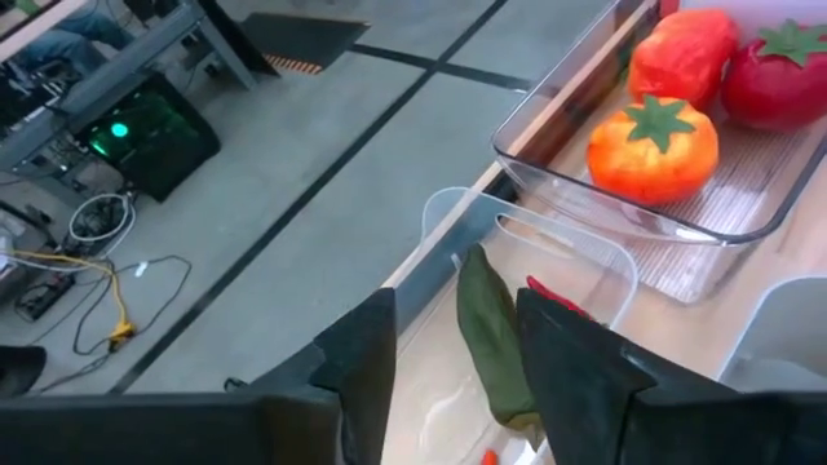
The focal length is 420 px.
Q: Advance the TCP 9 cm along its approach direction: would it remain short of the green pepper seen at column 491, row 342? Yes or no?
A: yes
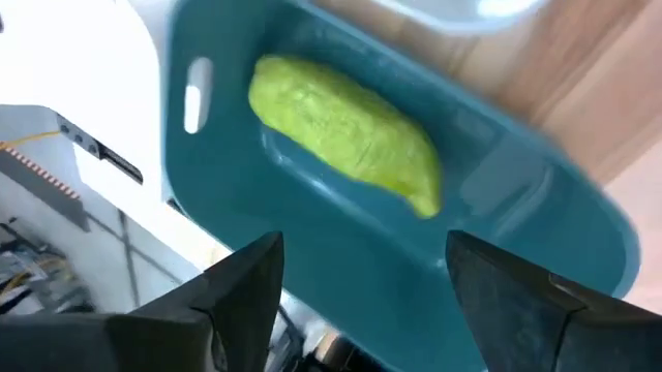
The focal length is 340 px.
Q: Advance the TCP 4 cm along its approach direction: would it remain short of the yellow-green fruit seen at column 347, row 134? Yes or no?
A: yes
